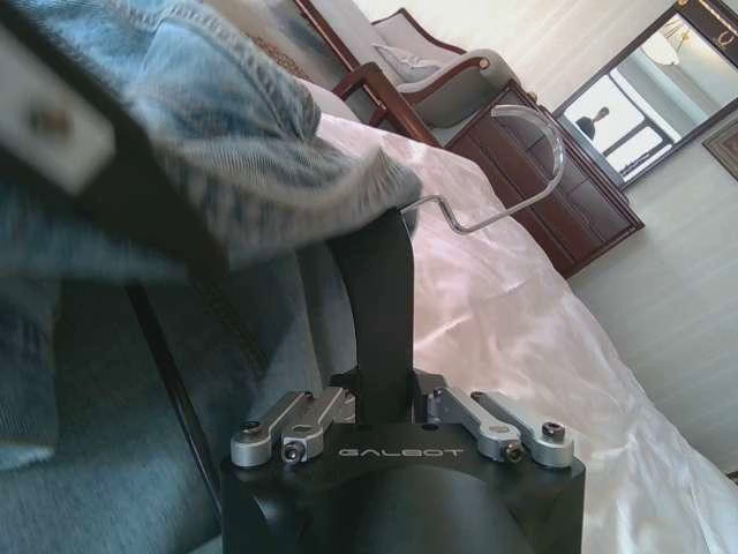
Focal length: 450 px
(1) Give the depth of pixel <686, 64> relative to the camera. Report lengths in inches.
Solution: Approximately 106.5 in.
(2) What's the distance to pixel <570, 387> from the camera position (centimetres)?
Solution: Approximately 81.8 cm.
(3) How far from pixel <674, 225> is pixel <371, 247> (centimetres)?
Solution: Approximately 337.0 cm.
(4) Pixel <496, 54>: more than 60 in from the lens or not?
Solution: Yes.
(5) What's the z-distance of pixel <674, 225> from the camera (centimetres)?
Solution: Approximately 288.3 cm.
